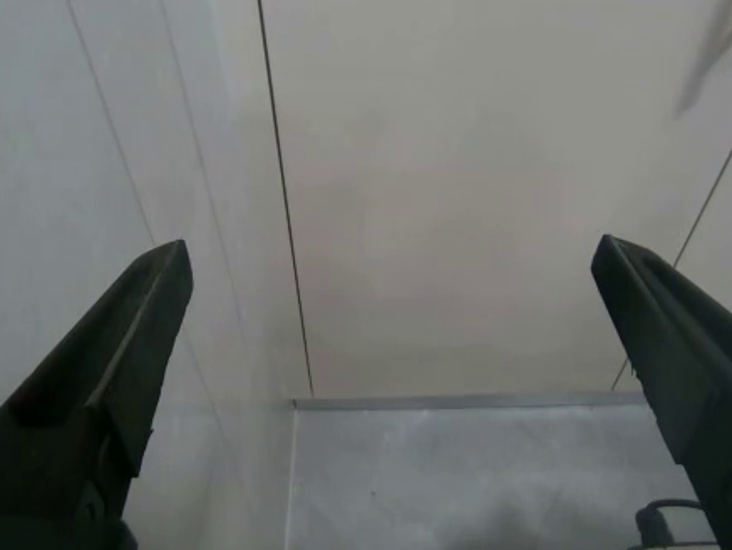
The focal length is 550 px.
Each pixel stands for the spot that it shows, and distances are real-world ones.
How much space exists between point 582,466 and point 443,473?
20.0 cm

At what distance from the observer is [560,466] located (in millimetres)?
769

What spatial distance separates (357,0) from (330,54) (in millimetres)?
51

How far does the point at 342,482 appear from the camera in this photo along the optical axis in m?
0.745

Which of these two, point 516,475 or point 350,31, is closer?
point 350,31

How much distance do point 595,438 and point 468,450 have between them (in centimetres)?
19.3

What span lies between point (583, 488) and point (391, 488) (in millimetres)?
268

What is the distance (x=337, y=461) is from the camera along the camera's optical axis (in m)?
0.762

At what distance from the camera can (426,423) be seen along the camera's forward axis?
80.4 centimetres

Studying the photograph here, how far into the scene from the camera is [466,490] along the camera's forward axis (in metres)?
0.742

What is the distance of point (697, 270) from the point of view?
0.648 meters

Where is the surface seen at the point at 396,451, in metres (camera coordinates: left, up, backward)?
(-0.043, -0.253, -0.774)

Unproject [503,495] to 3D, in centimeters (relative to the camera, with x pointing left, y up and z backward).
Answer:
(-18.8, -30.1, -74.0)

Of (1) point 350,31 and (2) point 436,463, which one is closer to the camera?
(1) point 350,31

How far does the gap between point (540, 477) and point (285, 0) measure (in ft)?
2.206

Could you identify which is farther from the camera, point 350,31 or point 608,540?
point 608,540

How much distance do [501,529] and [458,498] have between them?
2.60 inches

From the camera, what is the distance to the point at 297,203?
59.5 centimetres

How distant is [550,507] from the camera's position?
0.732m

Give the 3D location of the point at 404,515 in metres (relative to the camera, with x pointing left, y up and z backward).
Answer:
(-0.051, -0.320, -0.717)

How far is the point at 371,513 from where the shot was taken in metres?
0.717
